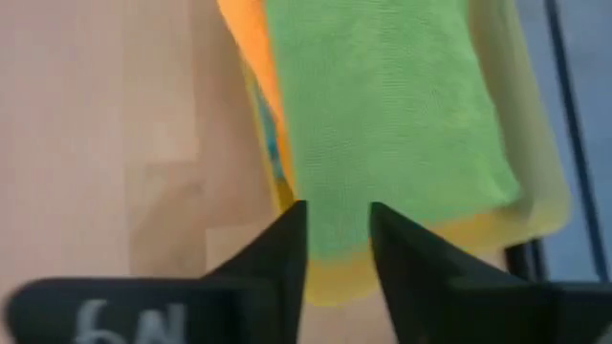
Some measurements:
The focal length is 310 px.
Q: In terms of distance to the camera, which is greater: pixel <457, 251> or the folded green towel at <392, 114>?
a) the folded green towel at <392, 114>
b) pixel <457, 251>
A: a
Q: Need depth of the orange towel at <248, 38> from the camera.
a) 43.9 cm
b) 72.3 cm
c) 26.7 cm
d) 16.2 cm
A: d
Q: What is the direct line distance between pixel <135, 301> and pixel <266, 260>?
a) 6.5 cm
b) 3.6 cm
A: b
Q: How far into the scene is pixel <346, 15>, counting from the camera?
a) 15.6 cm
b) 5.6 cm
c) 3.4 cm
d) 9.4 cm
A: a
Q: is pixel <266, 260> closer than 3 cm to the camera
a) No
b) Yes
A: a
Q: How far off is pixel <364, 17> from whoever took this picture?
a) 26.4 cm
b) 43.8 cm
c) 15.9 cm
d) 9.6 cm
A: c
